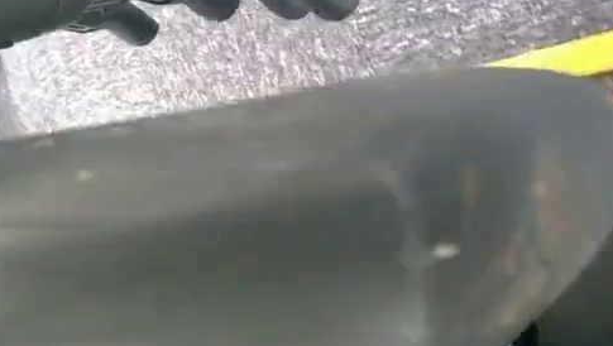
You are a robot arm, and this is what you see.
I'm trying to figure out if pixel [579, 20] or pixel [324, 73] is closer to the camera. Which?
Pixel [579, 20]
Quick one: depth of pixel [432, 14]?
Approx. 0.397 m
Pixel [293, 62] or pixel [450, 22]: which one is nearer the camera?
Pixel [450, 22]
